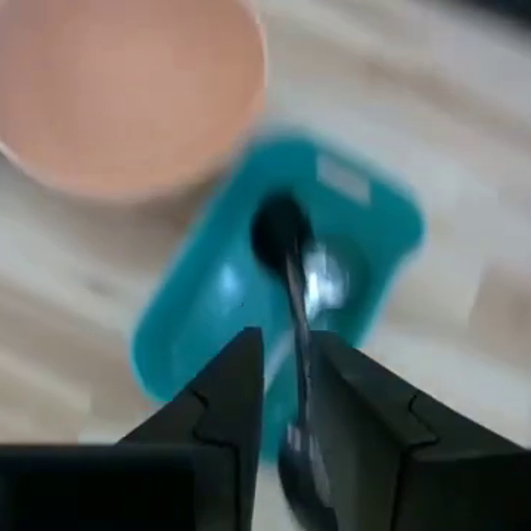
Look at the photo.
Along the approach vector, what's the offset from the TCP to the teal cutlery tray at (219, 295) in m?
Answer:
Roughly 0.167 m.
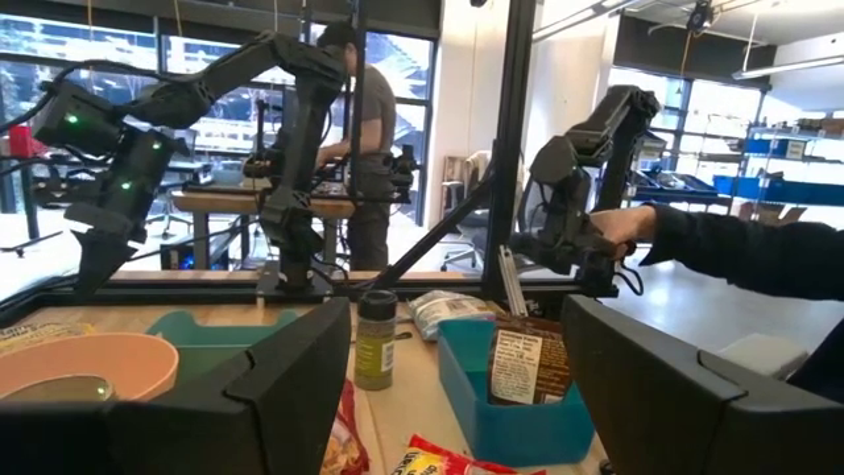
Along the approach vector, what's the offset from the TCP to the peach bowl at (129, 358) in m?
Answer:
Roughly 0.241 m.
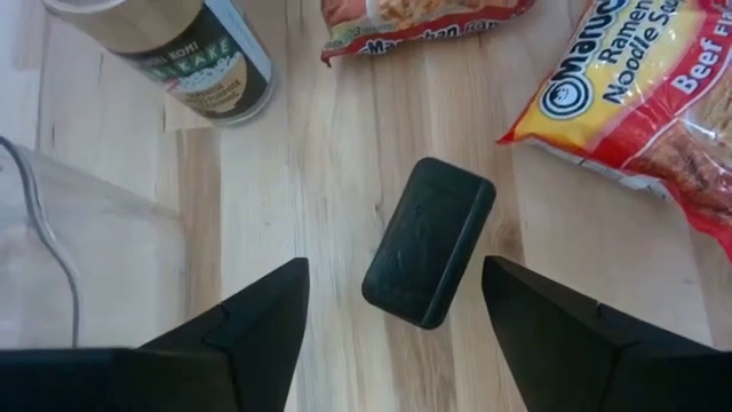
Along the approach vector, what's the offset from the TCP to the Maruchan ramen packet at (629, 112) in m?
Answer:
Roughly 0.076 m.
